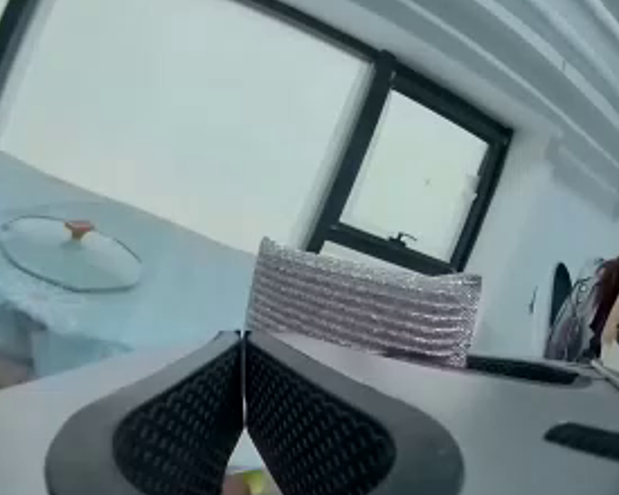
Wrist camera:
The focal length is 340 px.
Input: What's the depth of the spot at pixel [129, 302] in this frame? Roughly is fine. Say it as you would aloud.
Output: two feet
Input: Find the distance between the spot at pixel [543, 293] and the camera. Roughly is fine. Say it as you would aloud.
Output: five feet
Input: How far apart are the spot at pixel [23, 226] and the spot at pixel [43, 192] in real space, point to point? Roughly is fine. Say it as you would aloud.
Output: one foot
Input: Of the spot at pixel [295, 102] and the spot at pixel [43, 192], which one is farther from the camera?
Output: the spot at pixel [295, 102]
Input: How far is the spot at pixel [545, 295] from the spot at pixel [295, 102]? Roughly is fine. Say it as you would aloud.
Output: five feet
